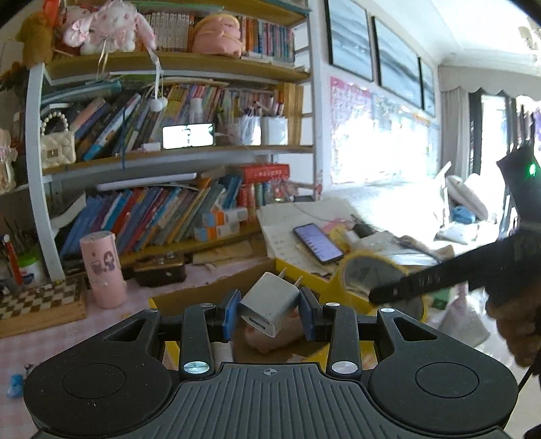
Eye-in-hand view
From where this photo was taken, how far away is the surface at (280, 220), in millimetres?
Approx. 770 millimetres.

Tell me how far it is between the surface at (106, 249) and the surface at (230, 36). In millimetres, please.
Approx. 684 millimetres.

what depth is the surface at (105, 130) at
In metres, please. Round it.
Approx. 0.53 metres.

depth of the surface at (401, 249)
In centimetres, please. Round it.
Approx. 73 centimetres.

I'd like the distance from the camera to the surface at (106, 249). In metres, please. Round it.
Approx. 0.45 metres.

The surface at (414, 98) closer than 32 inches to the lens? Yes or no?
No.

